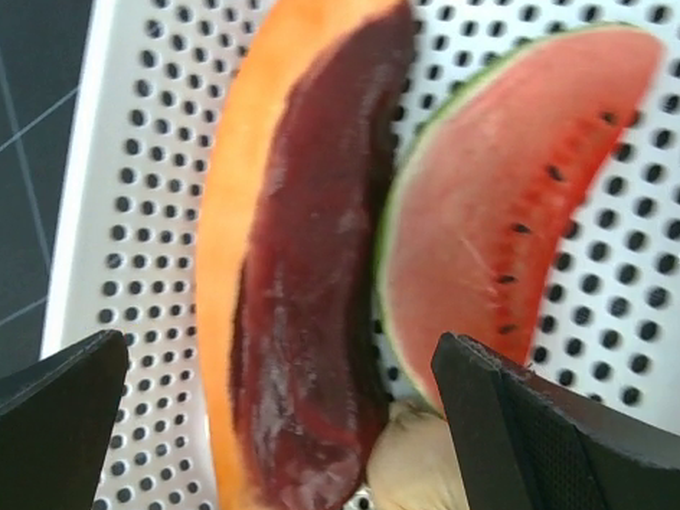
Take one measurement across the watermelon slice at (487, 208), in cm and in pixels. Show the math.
Actual span ≈ 12.6 cm
Edges: (412, 378), (567, 32)
Span in pixels = √((567 - 412)² + (378 - 32)²) = 379 px
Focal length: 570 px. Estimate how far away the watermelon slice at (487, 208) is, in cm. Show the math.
Distance from the camera = focal length · actual span / span in pixels = 570 · 12.6 / 379 = 18.9 cm
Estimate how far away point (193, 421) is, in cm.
26.2
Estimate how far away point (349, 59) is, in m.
0.220
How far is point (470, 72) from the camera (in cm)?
22.1
